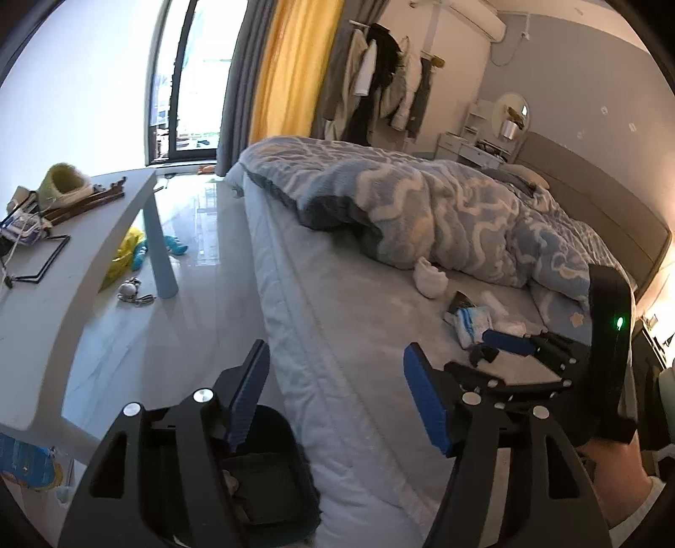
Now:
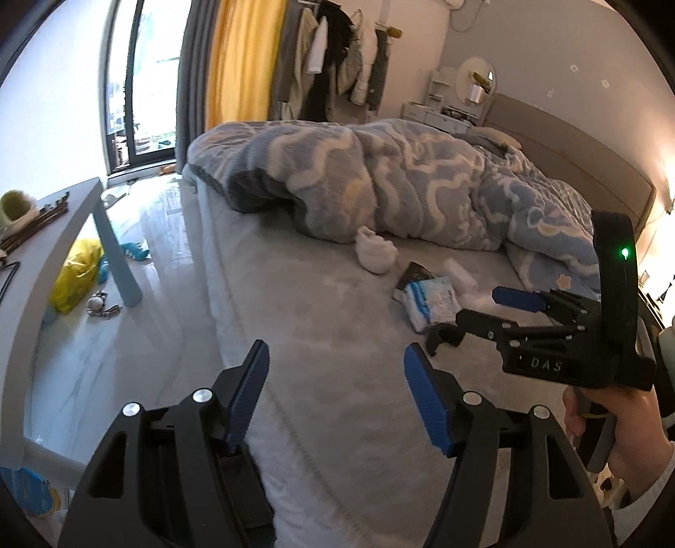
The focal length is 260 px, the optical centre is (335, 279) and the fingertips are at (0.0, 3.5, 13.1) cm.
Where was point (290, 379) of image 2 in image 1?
[370, 376]
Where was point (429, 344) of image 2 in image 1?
[472, 358]
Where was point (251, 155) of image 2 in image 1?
[340, 183]
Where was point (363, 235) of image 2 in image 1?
[422, 264]
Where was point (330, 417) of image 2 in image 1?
[402, 407]
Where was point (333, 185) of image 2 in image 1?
[407, 220]
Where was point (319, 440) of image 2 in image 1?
[395, 426]
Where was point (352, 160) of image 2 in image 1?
[422, 201]
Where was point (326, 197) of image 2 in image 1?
[401, 230]
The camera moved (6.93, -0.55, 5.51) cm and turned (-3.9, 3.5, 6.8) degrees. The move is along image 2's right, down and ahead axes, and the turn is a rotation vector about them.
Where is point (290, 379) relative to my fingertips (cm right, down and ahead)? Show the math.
Same point in image 1: (370, 376)
Lens distortion: too large to triangulate
Estimated depth ≈ 20.5 cm
Right of the camera ≈ -3.8 cm
Down from the camera ≈ 8.4 cm
From the fingertips = (right, down, depth) - fingertips = (-3.8, 8.4, 20.5) - (0.0, 3.5, 13.1) = (-3.8, 4.9, 7.4) cm
Between the fingers? no
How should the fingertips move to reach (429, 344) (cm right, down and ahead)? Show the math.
Same point in image 1: (472, 358)
Lens distortion: too large to triangulate
Estimated depth ≈ 23.5 cm
Right of the camera ≈ 9.1 cm
Down from the camera ≈ 6.3 cm
From the fingertips = (right, down, depth) - fingertips = (9.1, 6.3, 23.5) - (0.0, 3.5, 13.1) = (9.1, 2.8, 10.4) cm
Between the fingers? no
